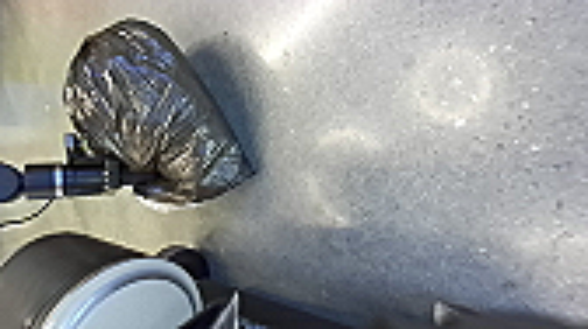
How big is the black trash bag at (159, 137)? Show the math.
Actual size ≈ 29.1 cm
Edge pixels: (95, 37), (199, 199)
Apparent size = sqrt((199 - 95)^2 + (199 - 37)^2) = 193 px
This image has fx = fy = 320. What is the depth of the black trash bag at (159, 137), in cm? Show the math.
Distance from the camera = focal length * actual size / apparent size = 320 * 29.1 / 193 = 48.2 cm
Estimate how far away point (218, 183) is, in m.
0.535
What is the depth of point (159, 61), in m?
0.474
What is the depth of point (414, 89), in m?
0.388
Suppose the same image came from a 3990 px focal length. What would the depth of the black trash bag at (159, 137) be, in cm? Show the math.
Distance from the camera = focal length * actual size / apparent size = 3990 * 29.1 / 193 = 601.6 cm
